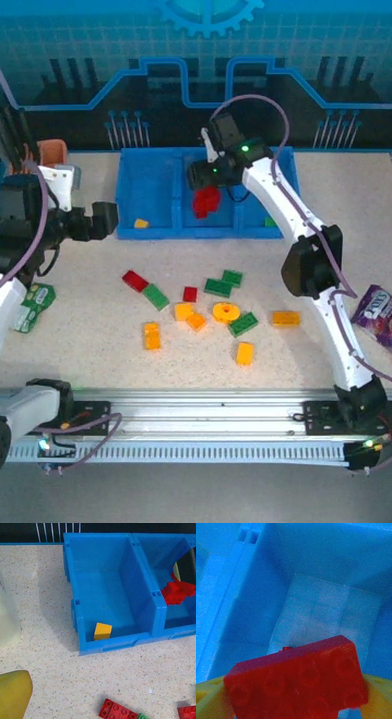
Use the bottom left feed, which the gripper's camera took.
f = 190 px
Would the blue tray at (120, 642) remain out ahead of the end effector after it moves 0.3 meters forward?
No.
